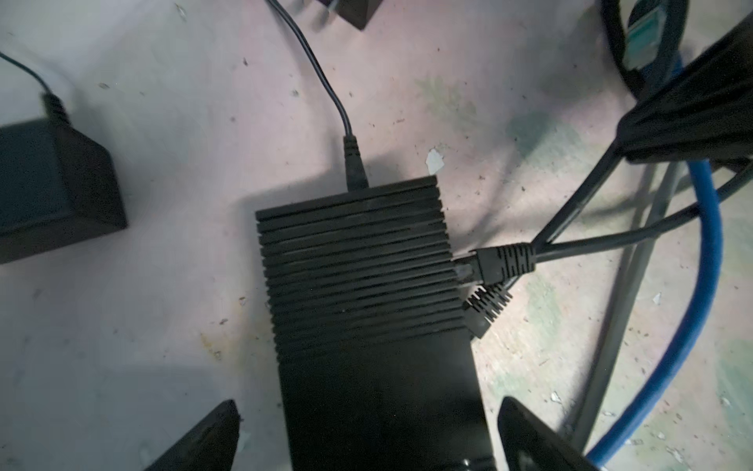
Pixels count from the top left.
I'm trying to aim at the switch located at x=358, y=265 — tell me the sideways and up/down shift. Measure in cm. left: 0 / up: 4
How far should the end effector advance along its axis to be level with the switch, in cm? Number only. 2
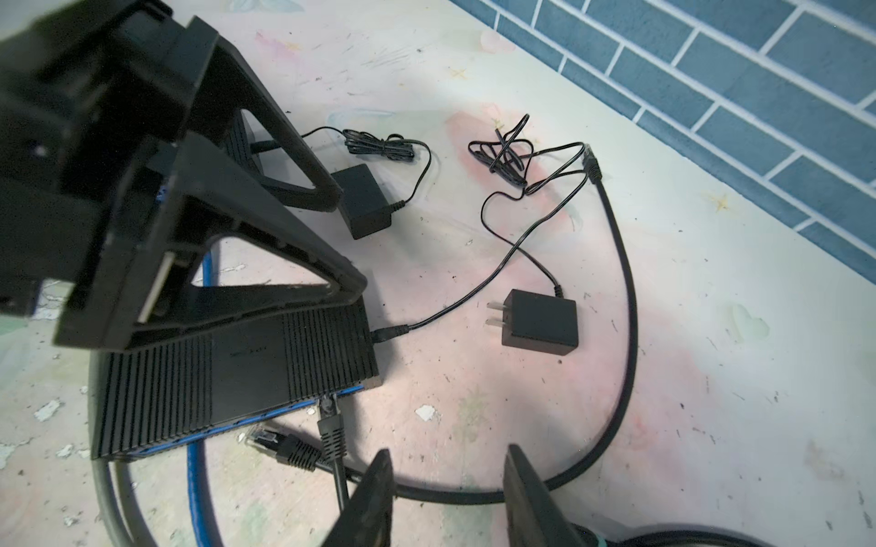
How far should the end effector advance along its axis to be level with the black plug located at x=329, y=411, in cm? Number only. 7
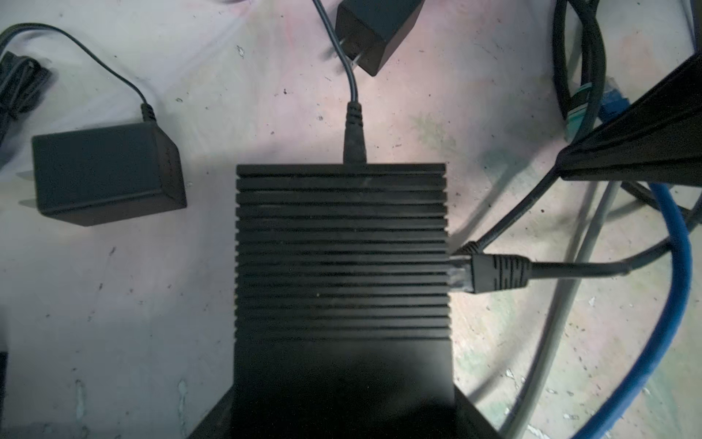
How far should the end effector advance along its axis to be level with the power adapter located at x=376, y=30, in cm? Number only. 11
